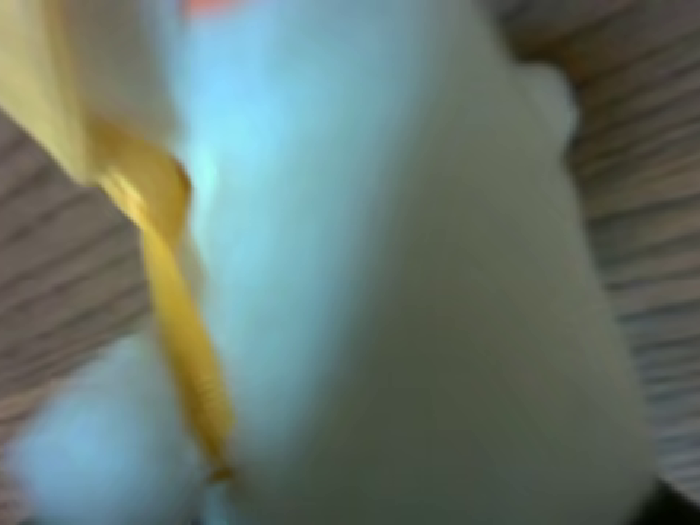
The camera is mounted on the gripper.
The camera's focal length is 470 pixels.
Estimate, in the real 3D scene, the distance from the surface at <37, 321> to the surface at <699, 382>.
19 cm.
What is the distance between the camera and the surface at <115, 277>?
13 cm.
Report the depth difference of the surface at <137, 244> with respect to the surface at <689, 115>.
4 cm.
